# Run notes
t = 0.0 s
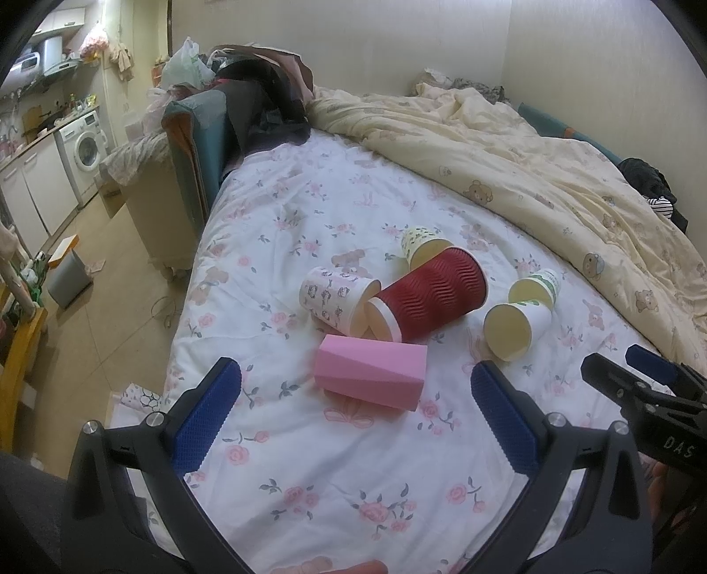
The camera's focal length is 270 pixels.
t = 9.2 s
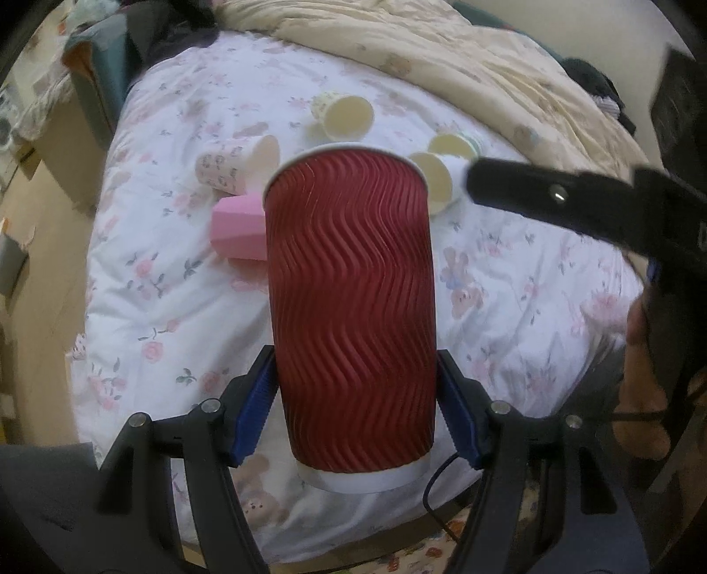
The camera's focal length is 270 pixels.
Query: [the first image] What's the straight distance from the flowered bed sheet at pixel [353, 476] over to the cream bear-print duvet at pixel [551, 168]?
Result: Roughly 36.8 inches.
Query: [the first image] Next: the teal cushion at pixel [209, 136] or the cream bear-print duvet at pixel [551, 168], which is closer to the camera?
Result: I'd say the teal cushion.
